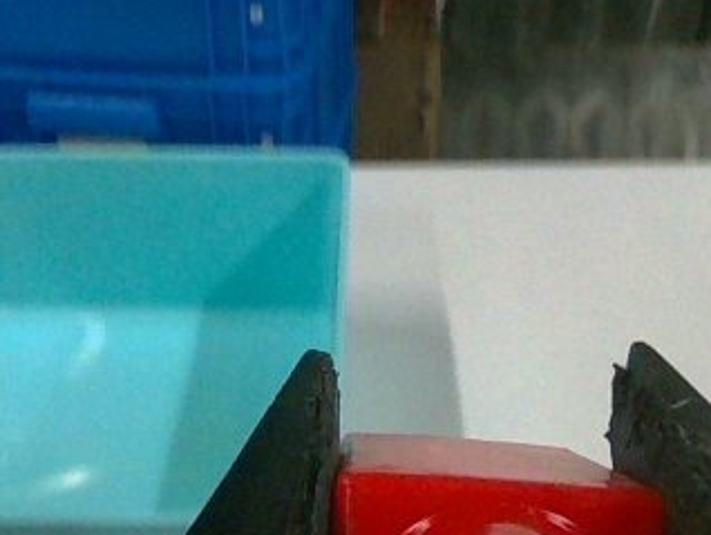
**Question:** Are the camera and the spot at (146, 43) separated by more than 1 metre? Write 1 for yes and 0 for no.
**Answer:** 0

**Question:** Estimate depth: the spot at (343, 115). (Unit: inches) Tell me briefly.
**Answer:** The range from the camera to the spot at (343, 115) is 37.3 inches.

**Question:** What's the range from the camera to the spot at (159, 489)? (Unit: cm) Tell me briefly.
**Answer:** Measured from the camera, the spot at (159, 489) is 41.8 centimetres away.

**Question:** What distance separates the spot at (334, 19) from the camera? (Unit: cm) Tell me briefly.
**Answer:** From the viewpoint of this photo, the spot at (334, 19) is 84.3 centimetres away.

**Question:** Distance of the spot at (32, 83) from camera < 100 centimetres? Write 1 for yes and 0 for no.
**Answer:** 1

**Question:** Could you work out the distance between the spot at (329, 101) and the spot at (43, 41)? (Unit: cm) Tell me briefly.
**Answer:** Straight-line distance, the spot at (329, 101) to the spot at (43, 41): 26.0 centimetres.

